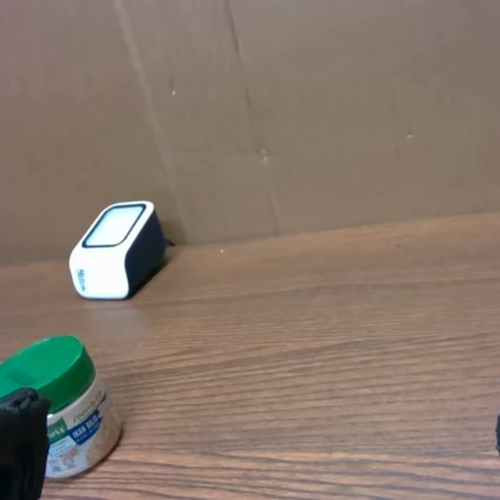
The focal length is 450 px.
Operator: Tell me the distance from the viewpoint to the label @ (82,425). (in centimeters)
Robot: 31.7 cm
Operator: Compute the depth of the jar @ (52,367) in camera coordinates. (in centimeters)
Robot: 31.3 cm
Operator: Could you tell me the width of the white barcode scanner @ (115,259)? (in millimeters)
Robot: 141 mm
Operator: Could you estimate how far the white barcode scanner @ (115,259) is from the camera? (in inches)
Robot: 21.7 in
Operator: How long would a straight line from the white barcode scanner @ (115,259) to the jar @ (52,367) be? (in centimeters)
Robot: 25.3 cm
